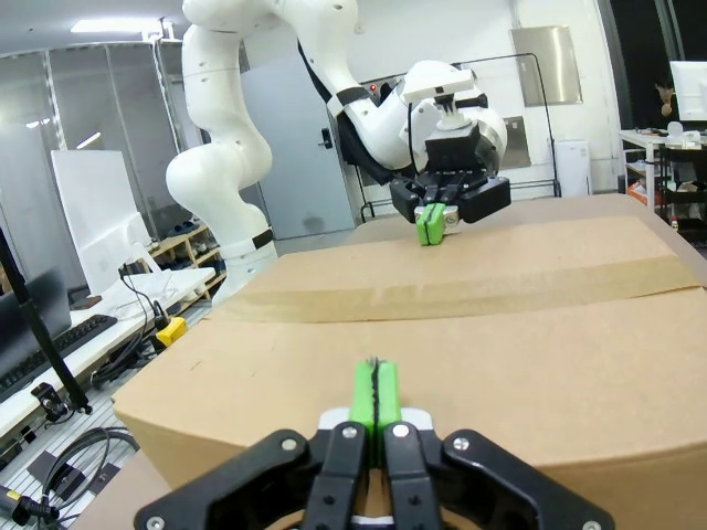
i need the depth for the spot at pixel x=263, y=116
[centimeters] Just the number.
376.0
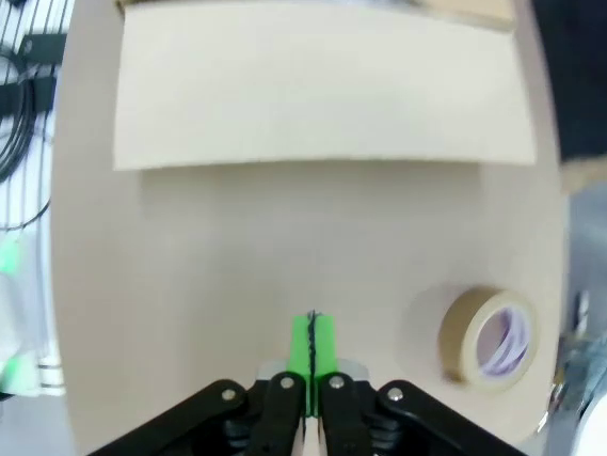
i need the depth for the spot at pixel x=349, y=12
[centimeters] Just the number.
26.6
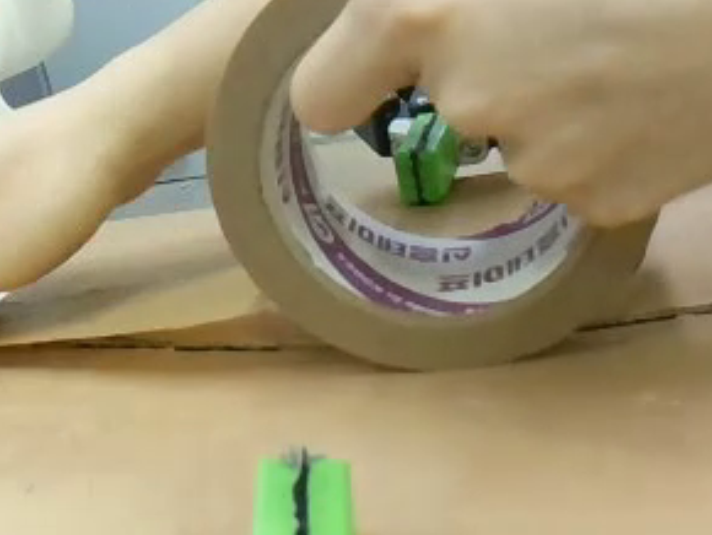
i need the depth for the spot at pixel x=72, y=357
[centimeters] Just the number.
26.6
